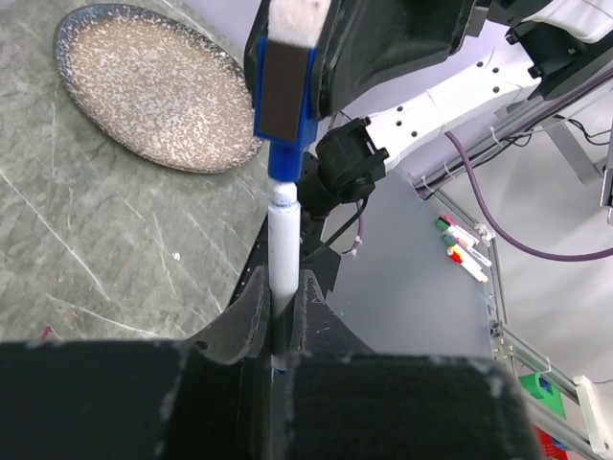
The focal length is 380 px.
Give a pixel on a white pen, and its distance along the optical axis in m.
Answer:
(283, 244), 0.107 m

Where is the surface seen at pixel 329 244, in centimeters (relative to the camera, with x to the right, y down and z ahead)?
(3.6, 1.8, 54.9)

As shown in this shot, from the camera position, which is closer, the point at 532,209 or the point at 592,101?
the point at 592,101

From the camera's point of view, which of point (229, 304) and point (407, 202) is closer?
point (229, 304)

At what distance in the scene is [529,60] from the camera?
40.5cm

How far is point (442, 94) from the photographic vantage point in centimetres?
42.9

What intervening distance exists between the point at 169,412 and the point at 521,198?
1.050m

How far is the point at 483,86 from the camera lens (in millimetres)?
418

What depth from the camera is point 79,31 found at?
44.0 centimetres

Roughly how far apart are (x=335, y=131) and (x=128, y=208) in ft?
0.822

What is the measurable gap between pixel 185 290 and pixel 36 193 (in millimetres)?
163

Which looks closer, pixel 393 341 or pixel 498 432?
pixel 498 432

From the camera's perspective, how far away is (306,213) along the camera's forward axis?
0.532 metres

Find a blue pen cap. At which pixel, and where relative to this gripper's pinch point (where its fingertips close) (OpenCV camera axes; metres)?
(282,161), offset (0.000, -0.035, -0.057)

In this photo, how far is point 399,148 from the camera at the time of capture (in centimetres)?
43.7

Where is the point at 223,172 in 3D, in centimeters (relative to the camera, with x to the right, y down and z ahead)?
(-10.7, -7.8, 49.4)

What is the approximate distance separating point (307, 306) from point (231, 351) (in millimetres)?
34

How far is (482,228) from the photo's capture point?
0.907m

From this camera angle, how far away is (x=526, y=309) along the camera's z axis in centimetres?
116.2
